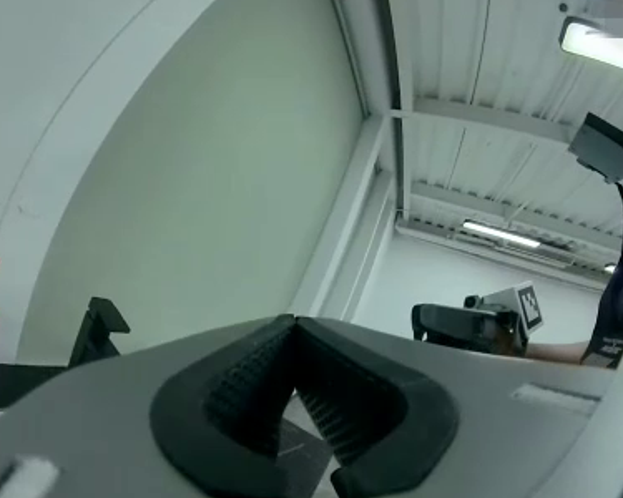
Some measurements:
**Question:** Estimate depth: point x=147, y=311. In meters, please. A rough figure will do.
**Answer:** 0.72 m

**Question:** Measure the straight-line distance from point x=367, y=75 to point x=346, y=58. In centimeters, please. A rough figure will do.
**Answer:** 28 cm

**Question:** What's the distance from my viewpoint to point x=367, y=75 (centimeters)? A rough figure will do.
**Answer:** 151 cm

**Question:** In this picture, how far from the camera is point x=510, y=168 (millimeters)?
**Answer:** 2253 mm

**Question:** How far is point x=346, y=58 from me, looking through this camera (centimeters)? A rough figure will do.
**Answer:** 131 cm

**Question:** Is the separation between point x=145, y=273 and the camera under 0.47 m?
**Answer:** No

